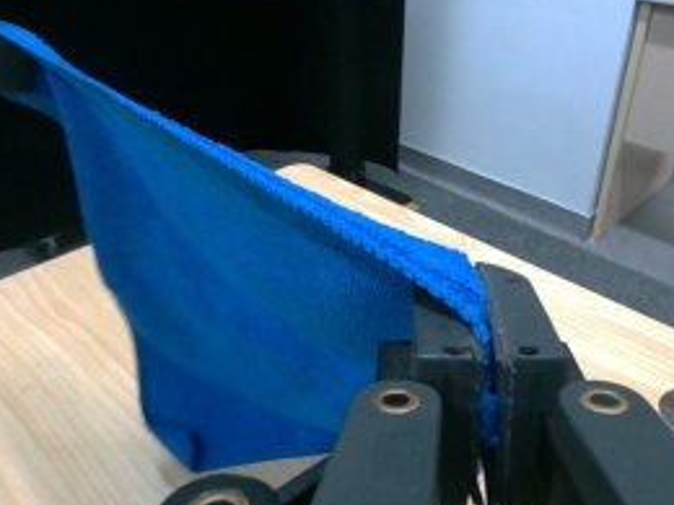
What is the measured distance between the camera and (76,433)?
0.415 meters

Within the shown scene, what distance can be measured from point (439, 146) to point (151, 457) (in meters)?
1.697

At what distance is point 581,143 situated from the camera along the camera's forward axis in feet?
4.948

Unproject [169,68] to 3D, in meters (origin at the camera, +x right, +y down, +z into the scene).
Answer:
(-0.410, -0.460, 1.498)

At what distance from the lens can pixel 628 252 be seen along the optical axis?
153.3cm

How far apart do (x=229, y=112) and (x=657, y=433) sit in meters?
1.691

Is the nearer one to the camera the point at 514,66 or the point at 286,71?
the point at 514,66

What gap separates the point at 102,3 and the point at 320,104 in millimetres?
708

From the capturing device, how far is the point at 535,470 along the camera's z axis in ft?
0.248

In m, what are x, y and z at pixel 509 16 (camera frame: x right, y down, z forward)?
(0.479, -0.654, 1.529)

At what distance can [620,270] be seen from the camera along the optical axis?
1.466 metres

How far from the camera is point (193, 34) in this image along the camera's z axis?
150.2cm

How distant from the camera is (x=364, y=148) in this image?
1878 mm

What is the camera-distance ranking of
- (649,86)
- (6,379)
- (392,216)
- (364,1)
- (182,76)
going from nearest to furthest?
(6,379)
(392,216)
(649,86)
(182,76)
(364,1)

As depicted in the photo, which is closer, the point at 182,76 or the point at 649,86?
the point at 649,86

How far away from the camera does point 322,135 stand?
192.2cm

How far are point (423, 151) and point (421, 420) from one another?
2.001 metres

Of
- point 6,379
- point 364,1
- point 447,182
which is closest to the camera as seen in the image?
point 6,379

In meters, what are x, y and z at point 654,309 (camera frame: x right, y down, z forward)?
(0.800, 0.143, 1.320)

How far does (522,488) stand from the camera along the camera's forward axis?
0.251 ft

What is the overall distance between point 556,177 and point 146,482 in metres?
1.518

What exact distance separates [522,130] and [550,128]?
102 mm

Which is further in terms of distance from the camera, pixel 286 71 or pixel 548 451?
pixel 286 71
